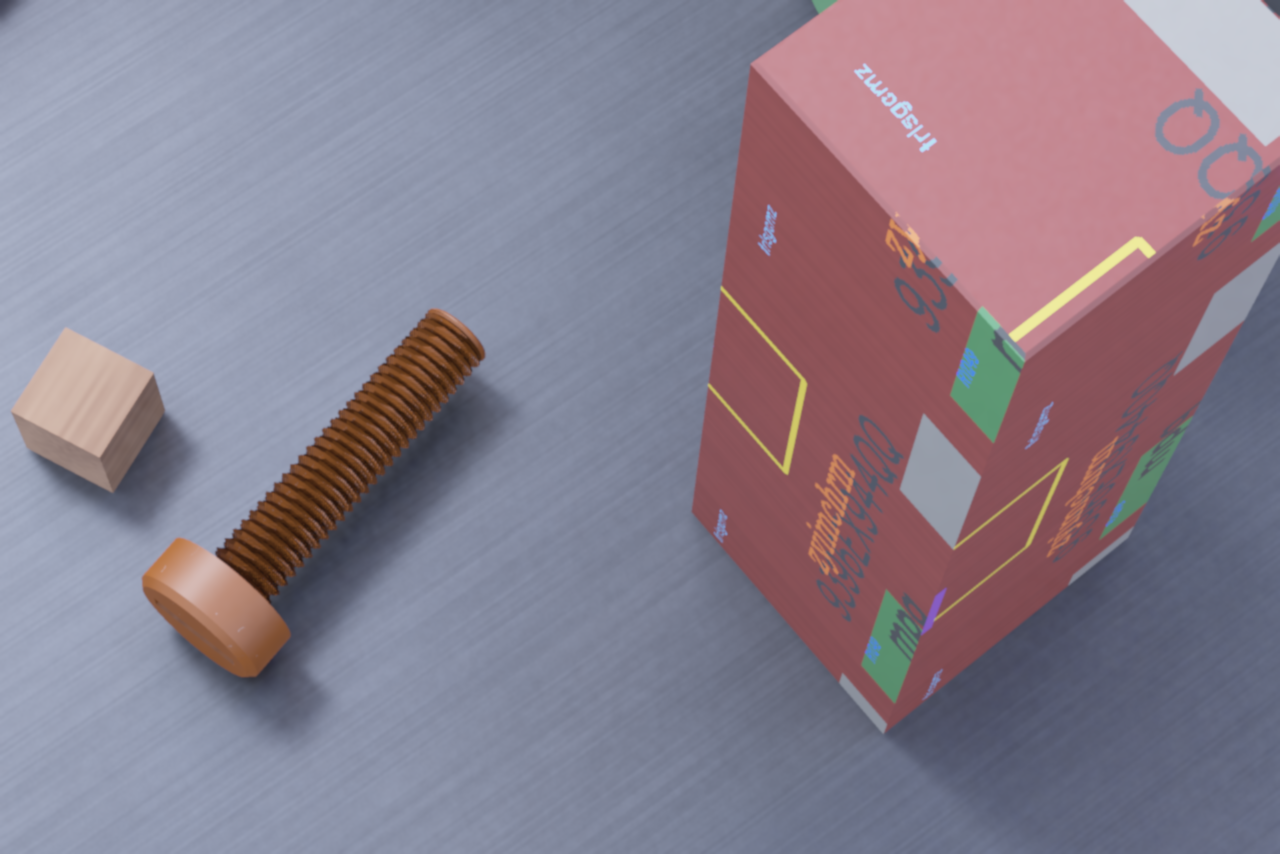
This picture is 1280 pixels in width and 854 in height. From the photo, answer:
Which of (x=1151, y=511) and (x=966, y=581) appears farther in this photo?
(x=1151, y=511)

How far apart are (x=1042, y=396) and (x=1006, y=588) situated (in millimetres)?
125

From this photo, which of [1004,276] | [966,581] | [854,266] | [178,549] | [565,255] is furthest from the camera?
[565,255]

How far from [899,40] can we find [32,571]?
25.6cm

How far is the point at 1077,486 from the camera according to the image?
55.8cm

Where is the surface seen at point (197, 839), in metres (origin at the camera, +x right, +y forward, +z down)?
(-0.089, 0.621, 0.083)

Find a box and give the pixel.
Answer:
(975, 307)

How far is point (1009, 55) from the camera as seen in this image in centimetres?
46.3

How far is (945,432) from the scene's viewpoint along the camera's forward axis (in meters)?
0.491

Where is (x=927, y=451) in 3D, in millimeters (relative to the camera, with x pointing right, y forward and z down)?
(47, 504, 4)

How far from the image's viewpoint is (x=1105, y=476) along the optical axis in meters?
0.570

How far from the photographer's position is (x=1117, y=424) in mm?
536

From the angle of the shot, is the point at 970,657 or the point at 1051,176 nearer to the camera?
the point at 1051,176

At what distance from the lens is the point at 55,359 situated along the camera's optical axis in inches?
24.97

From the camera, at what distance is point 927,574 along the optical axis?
543mm

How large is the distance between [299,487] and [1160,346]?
197 mm

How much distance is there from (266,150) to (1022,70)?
25.5cm

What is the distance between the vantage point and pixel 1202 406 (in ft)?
2.167
